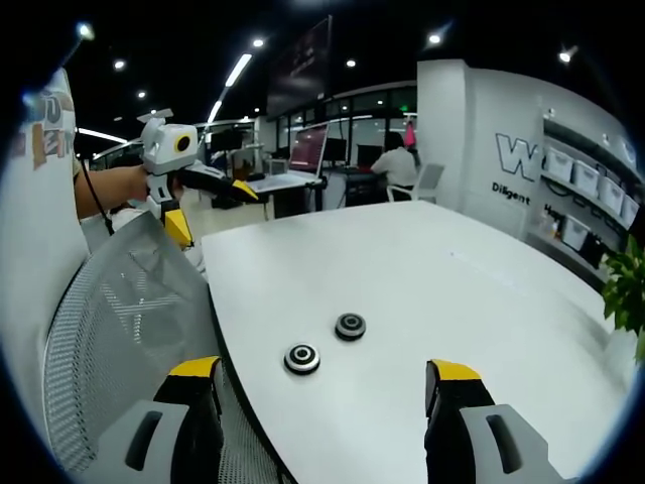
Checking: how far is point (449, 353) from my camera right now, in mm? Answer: 248 mm
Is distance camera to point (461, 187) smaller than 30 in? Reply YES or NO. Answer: NO
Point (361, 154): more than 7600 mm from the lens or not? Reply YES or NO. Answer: NO
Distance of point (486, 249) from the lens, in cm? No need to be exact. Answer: 59 cm
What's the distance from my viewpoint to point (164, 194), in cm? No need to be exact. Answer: 21 cm
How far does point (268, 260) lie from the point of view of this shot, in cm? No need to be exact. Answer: 46 cm
